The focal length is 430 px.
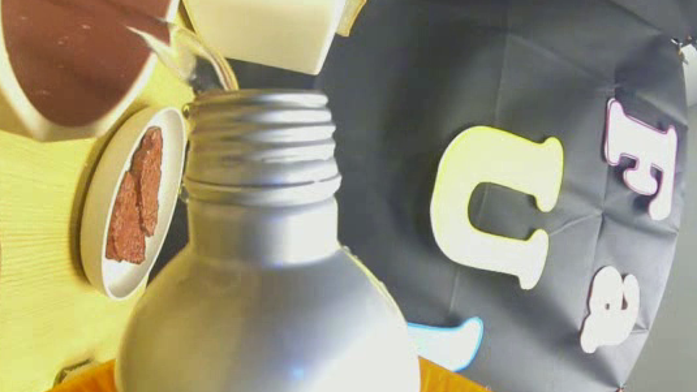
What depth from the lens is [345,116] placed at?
0.706 m

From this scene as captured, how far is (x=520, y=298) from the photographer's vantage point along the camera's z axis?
2.609ft

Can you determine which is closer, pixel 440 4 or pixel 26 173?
pixel 26 173

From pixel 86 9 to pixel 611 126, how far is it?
3.589 ft

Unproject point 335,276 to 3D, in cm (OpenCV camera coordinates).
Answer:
(-0.2, 1.8, 8.4)

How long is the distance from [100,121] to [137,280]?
1.202 ft

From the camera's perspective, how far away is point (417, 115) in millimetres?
742

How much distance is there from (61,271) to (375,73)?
2.026ft

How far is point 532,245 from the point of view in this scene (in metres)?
0.799

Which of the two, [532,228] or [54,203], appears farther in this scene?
[532,228]

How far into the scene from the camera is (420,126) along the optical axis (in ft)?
2.434

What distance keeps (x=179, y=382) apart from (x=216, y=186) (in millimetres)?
43

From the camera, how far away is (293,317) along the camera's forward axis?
2.92 inches

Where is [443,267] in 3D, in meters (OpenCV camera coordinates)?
(0.174, 0.147, 0.747)

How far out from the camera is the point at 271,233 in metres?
0.077

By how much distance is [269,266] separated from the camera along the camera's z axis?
3.08 inches

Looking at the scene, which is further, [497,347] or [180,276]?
[497,347]
